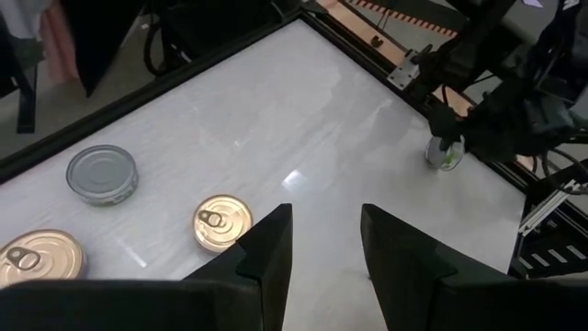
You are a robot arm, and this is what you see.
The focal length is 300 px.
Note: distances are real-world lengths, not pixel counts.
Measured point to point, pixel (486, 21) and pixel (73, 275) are 78.4 cm apart.
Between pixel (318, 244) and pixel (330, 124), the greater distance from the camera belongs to pixel (330, 124).
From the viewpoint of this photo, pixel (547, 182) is 67.7 cm away.
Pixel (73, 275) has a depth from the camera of 34.1 cm.
